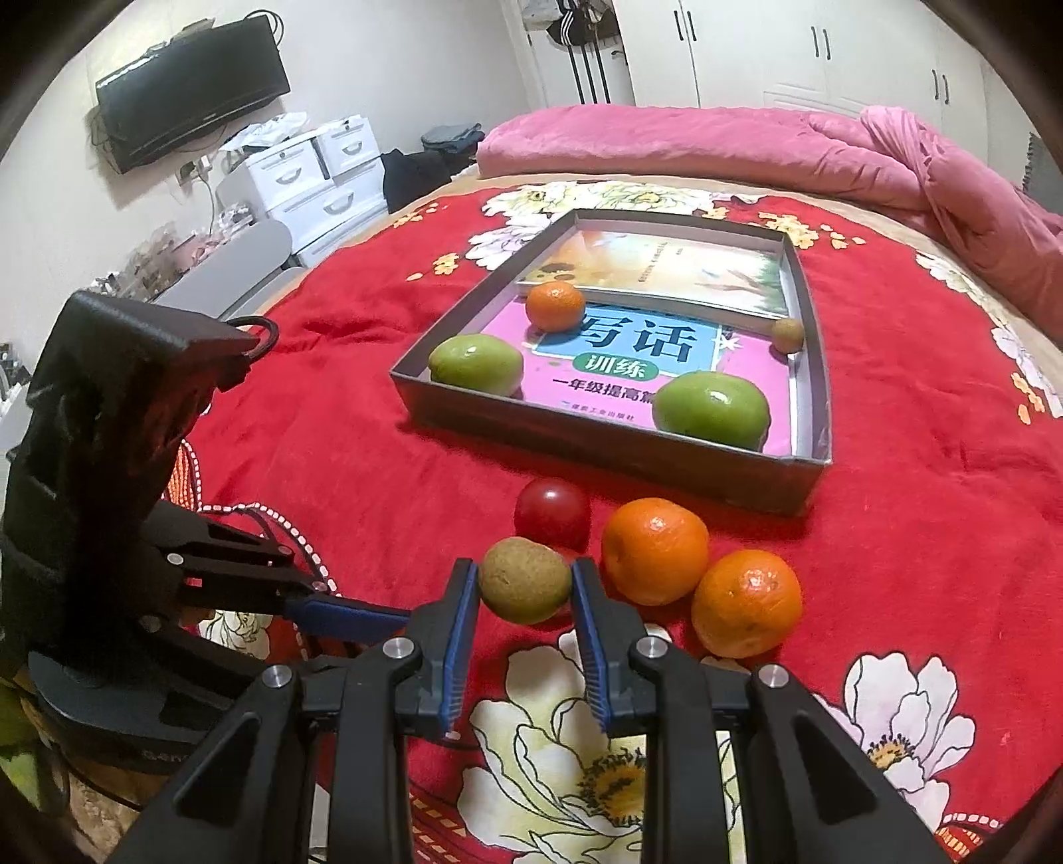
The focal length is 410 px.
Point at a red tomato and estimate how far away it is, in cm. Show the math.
Position in the image: (553, 514)
Edge pixels: (515, 507), (591, 521)
Size in pixels = √((591 − 515)² + (521 − 507)²) = 77 px
True size ≈ 3.2 cm
Distance from the camera = focal length × true size / size in pixels = 410 × 3.2 / 77 = 17.0 cm
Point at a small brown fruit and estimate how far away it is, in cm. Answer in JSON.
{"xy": [788, 333], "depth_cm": 20.3}
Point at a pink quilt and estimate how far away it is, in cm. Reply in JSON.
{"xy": [731, 153], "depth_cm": 47.8}
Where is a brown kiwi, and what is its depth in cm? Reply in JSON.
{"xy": [525, 580], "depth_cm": 10.9}
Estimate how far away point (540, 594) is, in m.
0.108
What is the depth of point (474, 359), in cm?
20.3
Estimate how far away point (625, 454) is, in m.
0.174
